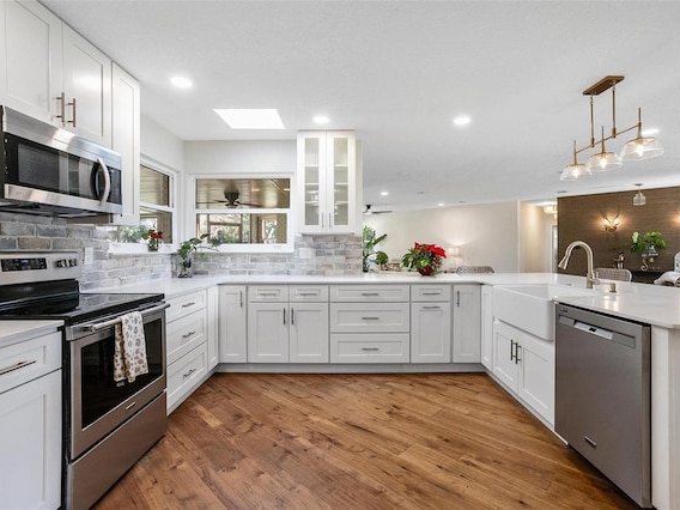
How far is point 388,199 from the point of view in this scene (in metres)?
8.46

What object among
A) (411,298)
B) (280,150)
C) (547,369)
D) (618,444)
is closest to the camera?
(618,444)

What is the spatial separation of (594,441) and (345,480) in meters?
1.26

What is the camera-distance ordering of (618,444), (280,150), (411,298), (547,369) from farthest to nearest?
1. (280,150)
2. (411,298)
3. (547,369)
4. (618,444)

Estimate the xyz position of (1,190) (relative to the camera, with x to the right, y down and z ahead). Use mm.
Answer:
(-1406, -267, 1480)

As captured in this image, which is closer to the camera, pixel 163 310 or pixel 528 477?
pixel 528 477

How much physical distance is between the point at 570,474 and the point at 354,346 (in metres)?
1.79

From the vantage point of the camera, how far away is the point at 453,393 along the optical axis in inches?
109

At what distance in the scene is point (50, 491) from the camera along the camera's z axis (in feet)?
4.58

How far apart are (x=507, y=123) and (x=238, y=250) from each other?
300 centimetres

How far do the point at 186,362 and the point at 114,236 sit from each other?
1168mm

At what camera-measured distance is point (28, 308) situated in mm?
1730

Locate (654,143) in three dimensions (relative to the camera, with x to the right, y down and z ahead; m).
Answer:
(2.13, -0.76, 2.29)

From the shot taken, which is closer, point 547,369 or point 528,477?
point 528,477

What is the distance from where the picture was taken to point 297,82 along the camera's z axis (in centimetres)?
247

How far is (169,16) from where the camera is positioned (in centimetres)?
180

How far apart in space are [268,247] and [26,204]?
7.54 ft

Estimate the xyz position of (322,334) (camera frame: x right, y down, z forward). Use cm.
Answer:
(-15, 73, 317)

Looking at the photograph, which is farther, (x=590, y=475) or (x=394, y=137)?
(x=394, y=137)

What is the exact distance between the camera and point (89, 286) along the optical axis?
2444 millimetres

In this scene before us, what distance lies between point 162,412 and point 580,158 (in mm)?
5370

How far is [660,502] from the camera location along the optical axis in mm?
1394

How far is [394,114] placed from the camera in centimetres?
305
